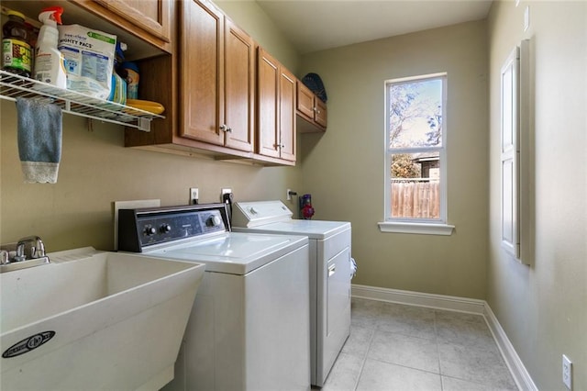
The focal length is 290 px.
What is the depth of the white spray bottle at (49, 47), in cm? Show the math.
Endpoints: (51, 6), (51, 85)
Physical size ≈ 25.0 cm
Size in the image = 85 - 6 = 79 px
Distance = focal length * physical size / size in the image = 290 * 25.0 / 79 = 91.8 cm
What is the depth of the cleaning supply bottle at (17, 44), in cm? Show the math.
Endpoints: (17, 12), (17, 74)
Physical size ≈ 19.5 cm
Size in the image = 74 - 12 = 62 px
Distance = focal length * physical size / size in the image = 290 * 19.5 / 62 = 91.2 cm
